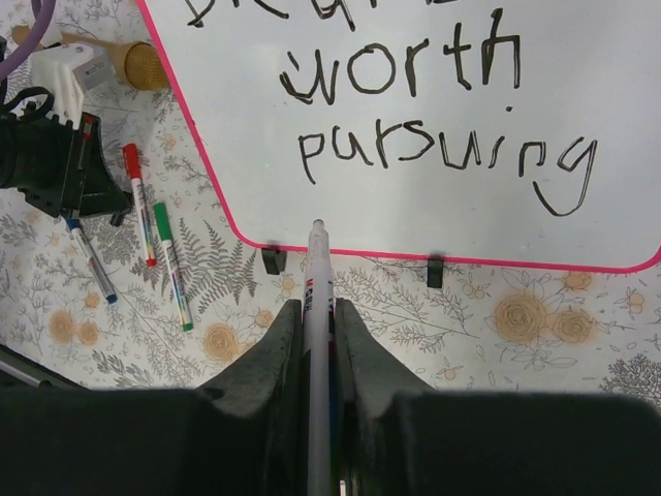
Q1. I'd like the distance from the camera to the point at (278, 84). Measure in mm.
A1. about 305 millimeters

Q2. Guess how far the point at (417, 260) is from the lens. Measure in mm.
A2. about 392 millimeters

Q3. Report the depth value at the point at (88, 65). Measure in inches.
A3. about 14.9 inches

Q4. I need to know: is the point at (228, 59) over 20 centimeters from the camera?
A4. yes

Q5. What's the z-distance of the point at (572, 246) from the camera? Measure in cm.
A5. about 33.7 centimeters

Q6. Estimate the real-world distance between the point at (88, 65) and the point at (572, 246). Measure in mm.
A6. about 423 millimeters

